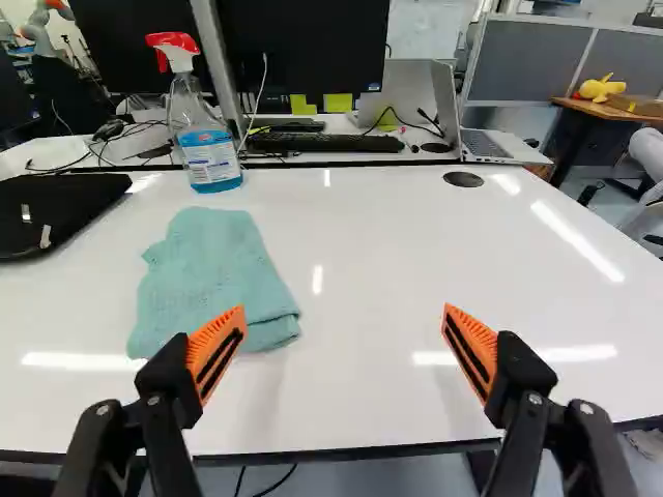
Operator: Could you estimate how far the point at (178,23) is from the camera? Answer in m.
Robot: Approximately 0.489 metres
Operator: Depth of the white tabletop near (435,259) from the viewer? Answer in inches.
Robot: Approximately 14.1 inches
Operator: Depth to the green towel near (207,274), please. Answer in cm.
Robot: Approximately 30.2 centimetres
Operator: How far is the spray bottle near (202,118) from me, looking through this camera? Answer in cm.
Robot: Approximately 40.9 centimetres
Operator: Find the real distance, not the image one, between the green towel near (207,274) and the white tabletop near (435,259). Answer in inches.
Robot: Approximately 12.0 inches
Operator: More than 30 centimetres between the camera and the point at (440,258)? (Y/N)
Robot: Y
